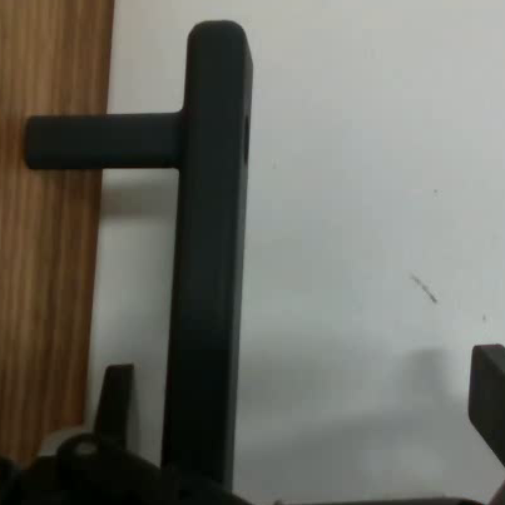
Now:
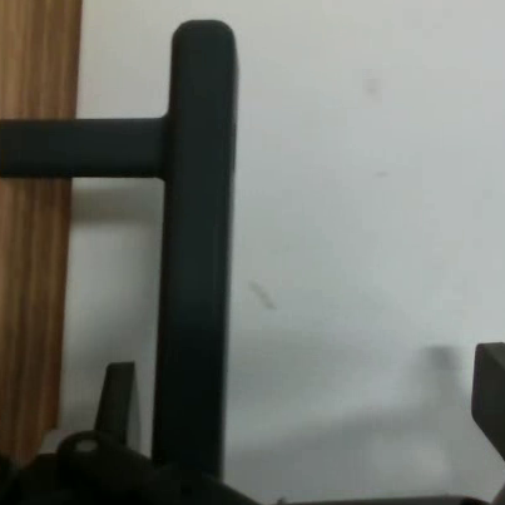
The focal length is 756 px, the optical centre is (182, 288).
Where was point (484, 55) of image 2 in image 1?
out of view
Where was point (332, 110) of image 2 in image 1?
[498, 102]
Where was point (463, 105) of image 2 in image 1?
out of view
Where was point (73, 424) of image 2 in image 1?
hidden
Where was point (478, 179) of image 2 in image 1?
out of view
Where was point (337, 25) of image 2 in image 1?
[502, 17]
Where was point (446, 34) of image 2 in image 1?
out of view
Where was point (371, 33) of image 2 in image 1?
out of view
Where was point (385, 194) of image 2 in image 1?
out of view
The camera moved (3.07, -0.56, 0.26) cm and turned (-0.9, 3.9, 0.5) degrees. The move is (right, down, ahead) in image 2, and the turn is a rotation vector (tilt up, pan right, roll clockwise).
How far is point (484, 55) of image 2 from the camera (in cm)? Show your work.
In image 1: out of view, so can't triangulate
Estimated depth ~ 21.1 cm
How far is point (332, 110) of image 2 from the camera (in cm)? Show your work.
In image 1: (498, 102)
Lens distortion: small
Corrected for the turn = (498, 102) rotated by (0.9, -3.9, -0.5) degrees = (439, 92)
Parallax in x = 439 - 332 = 107 px
Pixels from centre = 439 - 182 = 257 px
Depth = (focal length * move right - pixels from centre * move ahead) / parallax = (756 * 3.07 - 257 * 0.26) / 107 = (2320.92 - 66.82) / 107 = 2254.1 / 107 = 21.1 cm
